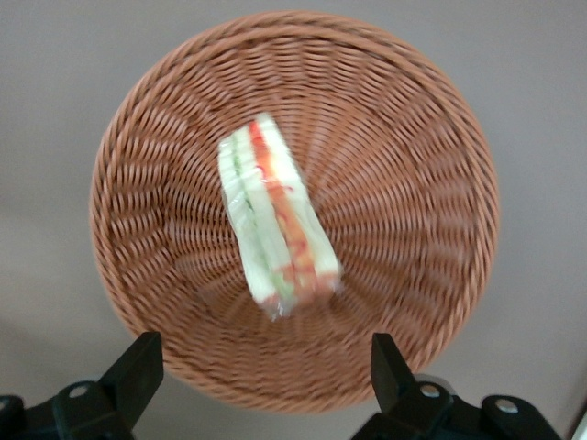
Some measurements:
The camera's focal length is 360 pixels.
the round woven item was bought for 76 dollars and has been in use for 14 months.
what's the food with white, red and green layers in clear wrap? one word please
sandwich

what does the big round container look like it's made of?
it looks like it's made of woven wicker or a similar material.

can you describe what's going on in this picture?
a wrapped sandwich is lying in a round brown woven basket, seen from above. the basket sits on a plain grey surface. two black gripper fingers poke in from the bottom edge.

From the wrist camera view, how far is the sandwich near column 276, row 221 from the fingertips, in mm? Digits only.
64

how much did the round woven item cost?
76 dollars

